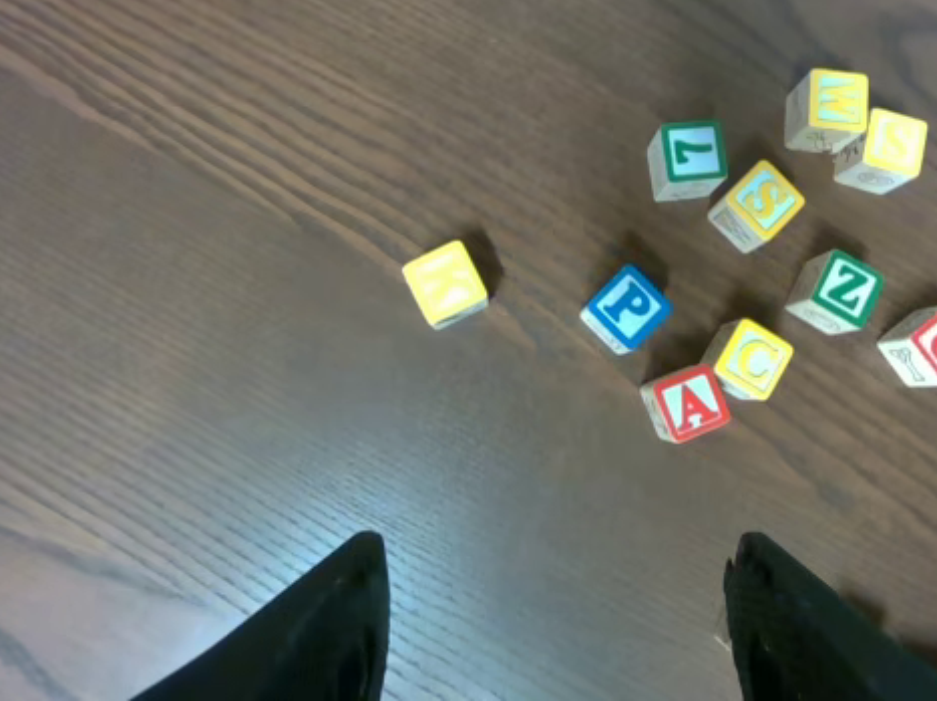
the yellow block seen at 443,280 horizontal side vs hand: left
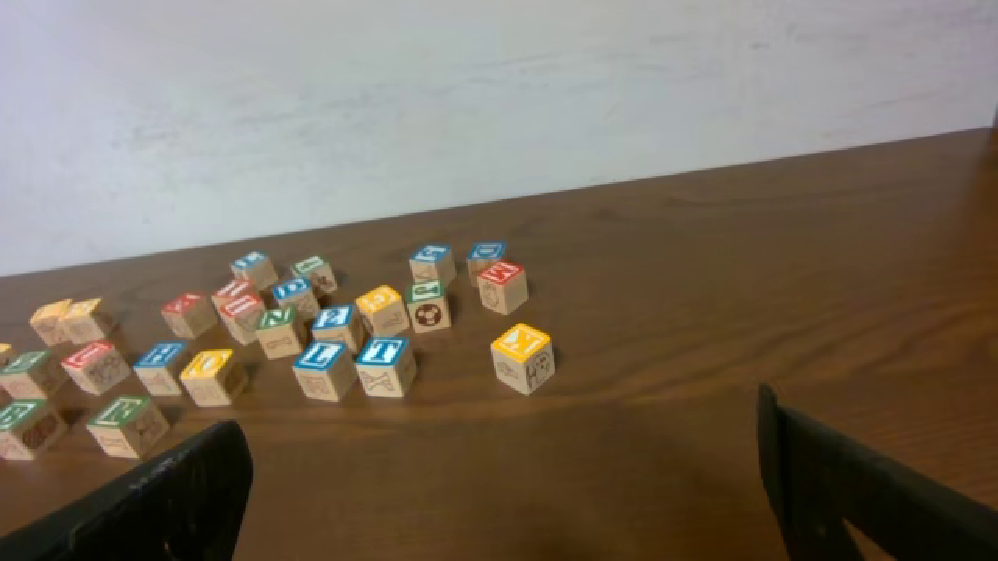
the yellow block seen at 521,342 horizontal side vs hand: right
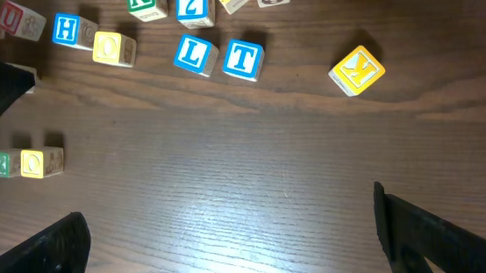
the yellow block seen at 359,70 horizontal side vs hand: right
